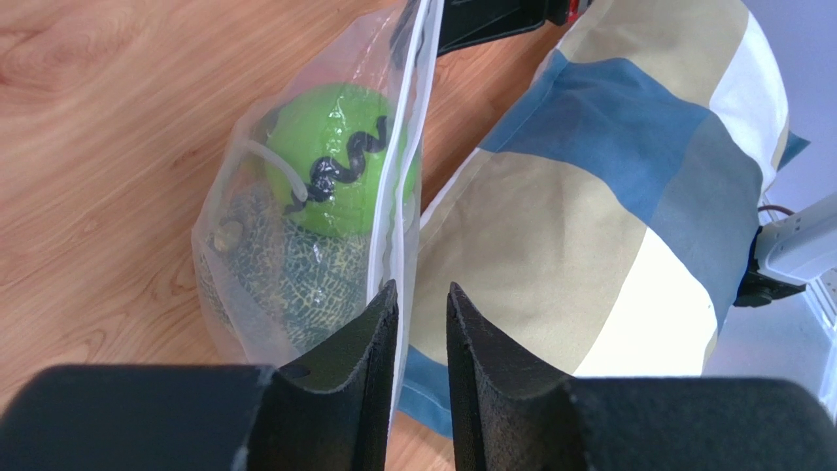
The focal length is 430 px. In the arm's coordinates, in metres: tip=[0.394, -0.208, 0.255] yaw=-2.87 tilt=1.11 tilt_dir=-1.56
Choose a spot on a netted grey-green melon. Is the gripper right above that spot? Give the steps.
Netted grey-green melon: pixel (295, 269)
Where the gripper would land: (358, 298)
Offset right in the image ≈ -0.028 m
Offset up in the image ≈ 0.015 m
Image right, in the arm's axes = (cos(yaw), sin(yaw)) = (cos(-2.87), sin(-2.87)) = (-0.963, -0.268)
Image up, in the arm's axes = (-sin(yaw), cos(yaw)) = (0.268, -0.963)
Move = offset right × image right + offset up × image up = -0.028 × (-0.963, -0.268) + 0.015 × (0.268, -0.963) = (0.031, -0.007) m
Goal = tip + move = (0.394, -0.208) + (0.031, -0.007) = (0.425, -0.215) m
Length of the move = √(0.031² + (-0.007)²) = 0.032 m
Lined up (within 0.02 m)? 0.032 ≥ 0.02, so no
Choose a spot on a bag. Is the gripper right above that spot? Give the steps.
Bag: pixel (306, 227)
Where the gripper would land: (358, 298)
Offset right in the image ≈ -0.026 m
Offset up in the image ≈ 0.034 m
Image right, in the arm's axes = (cos(yaw), sin(yaw)) = (cos(-2.87), sin(-2.87)) = (-0.963, -0.268)
Image up, in the arm's axes = (-sin(yaw), cos(yaw)) = (0.268, -0.963)
Move = offset right × image right + offset up × image up = -0.026 × (-0.963, -0.268) + 0.034 × (0.268, -0.963) = (0.034, -0.026) m
Goal = tip + move = (0.394, -0.208) + (0.034, -0.026) = (0.428, -0.234) m
Length of the move = √(0.034² + (-0.026)²) = 0.043 m
Lined up (within 0.02 m)? 0.043 ≥ 0.02, so no
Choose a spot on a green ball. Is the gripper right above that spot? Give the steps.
Green ball: pixel (338, 110)
Where the gripper would land: (358, 298)
Offset right in the image ≈ -0.019 m
Offset up in the image ≈ 0.088 m
Image right, in the arm's axes = (cos(yaw), sin(yaw)) = (cos(-2.87), sin(-2.87)) = (-0.963, -0.268)
Image up, in the arm's axes = (-sin(yaw), cos(yaw)) = (0.268, -0.963)
Move = offset right × image right + offset up × image up = -0.019 × (-0.963, -0.268) + 0.088 × (0.268, -0.963) = (0.042, -0.080) m
Goal = tip + move = (0.394, -0.208) + (0.042, -0.080) = (0.436, -0.288) m
Length of the move = √(0.042² + (-0.080)²) = 0.090 m
Lined up (within 0.02 m)? 0.090 ≥ 0.02, so no
